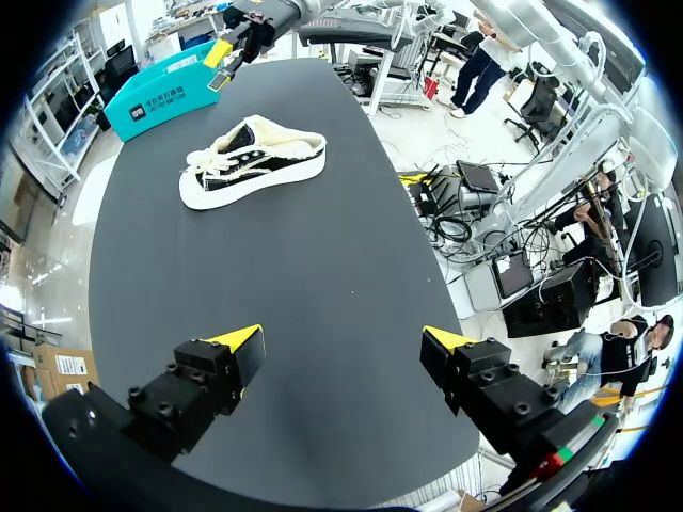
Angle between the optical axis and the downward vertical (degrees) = 20
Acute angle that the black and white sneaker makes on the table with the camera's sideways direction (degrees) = 23
